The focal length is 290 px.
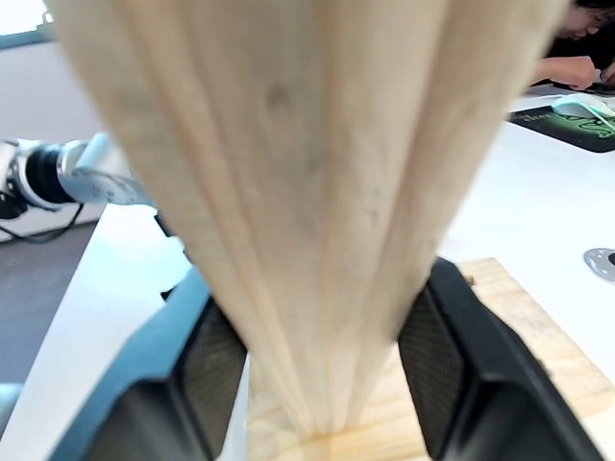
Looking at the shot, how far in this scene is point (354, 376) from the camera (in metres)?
0.087

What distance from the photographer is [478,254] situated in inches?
11.12

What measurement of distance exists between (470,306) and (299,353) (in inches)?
1.62

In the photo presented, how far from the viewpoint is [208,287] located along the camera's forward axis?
66 millimetres

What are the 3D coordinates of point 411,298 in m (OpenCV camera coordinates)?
(0.023, 0.012, 0.067)

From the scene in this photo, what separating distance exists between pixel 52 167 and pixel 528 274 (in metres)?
0.449

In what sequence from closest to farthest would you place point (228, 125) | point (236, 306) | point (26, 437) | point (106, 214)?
point (228, 125) → point (236, 306) → point (26, 437) → point (106, 214)

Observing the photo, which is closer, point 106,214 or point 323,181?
point 323,181

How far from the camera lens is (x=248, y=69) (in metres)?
0.035

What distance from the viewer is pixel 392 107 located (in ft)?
0.128

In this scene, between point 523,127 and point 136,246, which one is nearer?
point 136,246

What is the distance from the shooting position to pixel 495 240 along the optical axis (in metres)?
0.292

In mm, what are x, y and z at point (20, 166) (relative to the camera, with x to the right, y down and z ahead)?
(-282, -76, 280)

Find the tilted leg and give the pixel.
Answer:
(317,191)

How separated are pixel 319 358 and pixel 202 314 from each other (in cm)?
3.3

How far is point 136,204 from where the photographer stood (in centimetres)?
28.5

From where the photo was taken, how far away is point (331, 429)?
0.118 m
